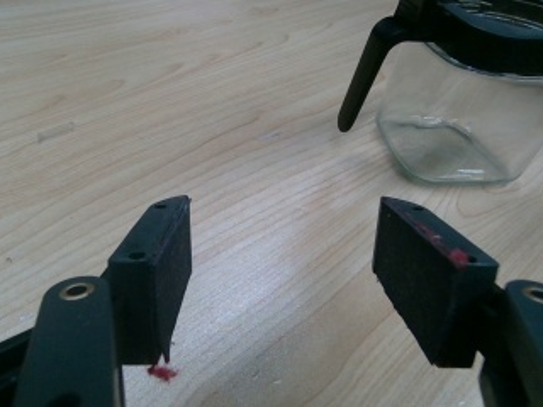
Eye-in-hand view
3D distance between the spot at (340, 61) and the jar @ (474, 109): 161 millimetres.
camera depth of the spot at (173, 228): 84 millimetres.
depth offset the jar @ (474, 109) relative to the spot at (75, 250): 27 millimetres.
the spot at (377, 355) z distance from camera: 136 millimetres.
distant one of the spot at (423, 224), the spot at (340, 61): The spot at (340, 61).
